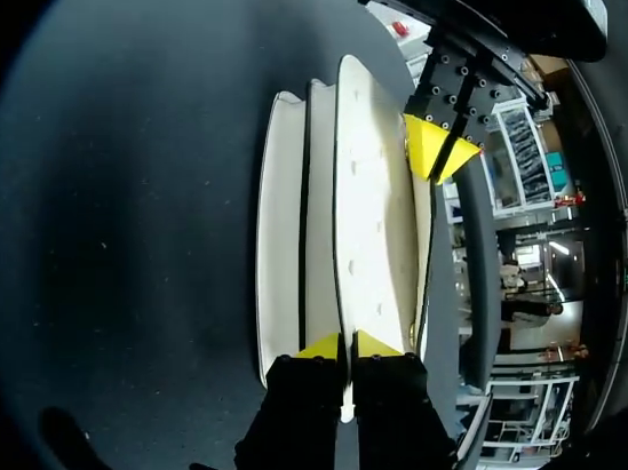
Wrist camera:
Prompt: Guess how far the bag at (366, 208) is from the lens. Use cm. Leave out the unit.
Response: 11.8

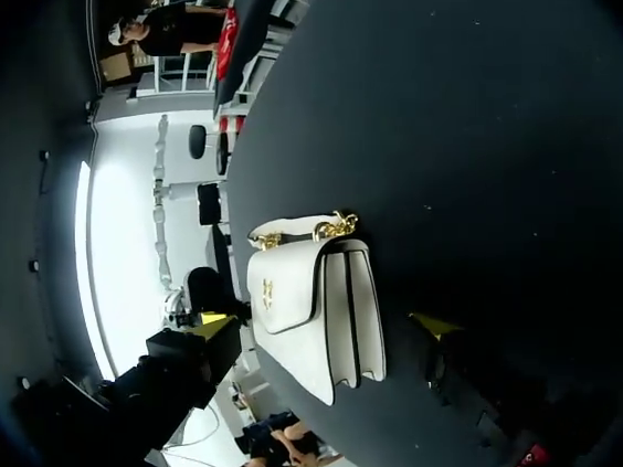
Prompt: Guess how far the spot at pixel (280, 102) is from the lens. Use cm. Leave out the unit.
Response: 30.6

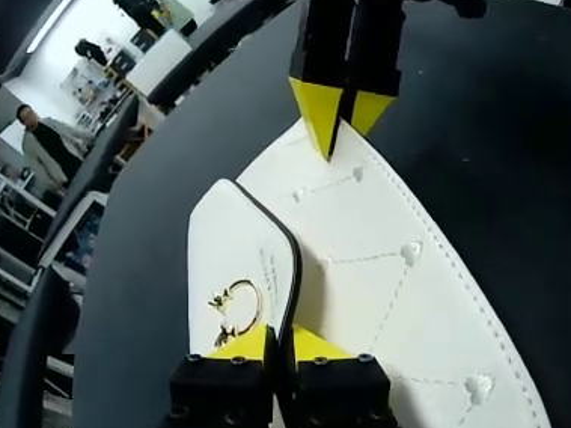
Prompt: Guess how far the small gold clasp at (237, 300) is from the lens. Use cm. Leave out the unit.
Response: 13.9

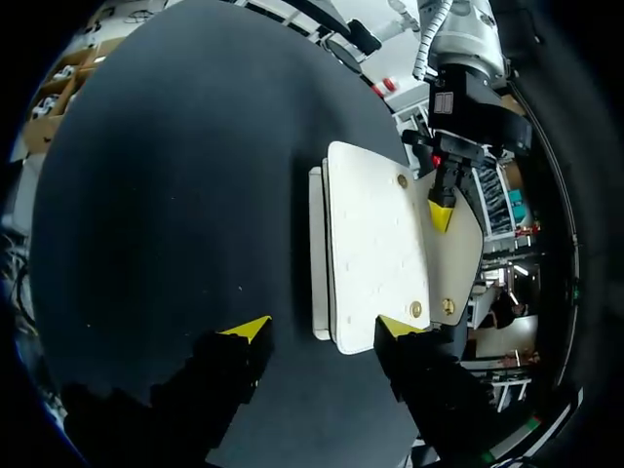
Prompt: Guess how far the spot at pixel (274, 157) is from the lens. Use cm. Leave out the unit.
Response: 20.2

